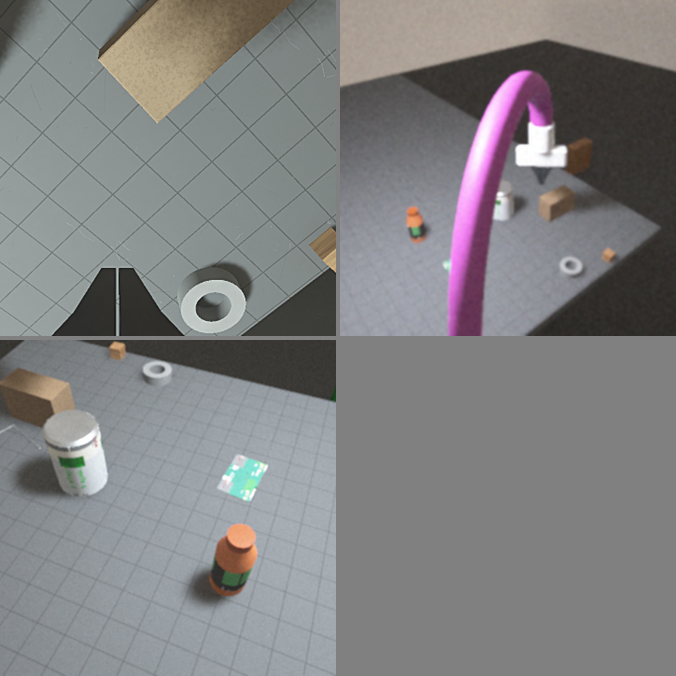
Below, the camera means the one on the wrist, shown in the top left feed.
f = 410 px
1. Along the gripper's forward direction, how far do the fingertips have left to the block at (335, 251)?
Roughly 6.2 inches.
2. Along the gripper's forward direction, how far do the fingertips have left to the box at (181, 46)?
Roughly 4.1 inches.
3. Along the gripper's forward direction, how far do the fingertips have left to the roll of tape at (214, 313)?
Roughly 6.7 inches.
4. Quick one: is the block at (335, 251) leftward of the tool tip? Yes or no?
no
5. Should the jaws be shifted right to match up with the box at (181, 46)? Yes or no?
yes
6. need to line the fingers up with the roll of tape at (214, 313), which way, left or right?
The answer is right.
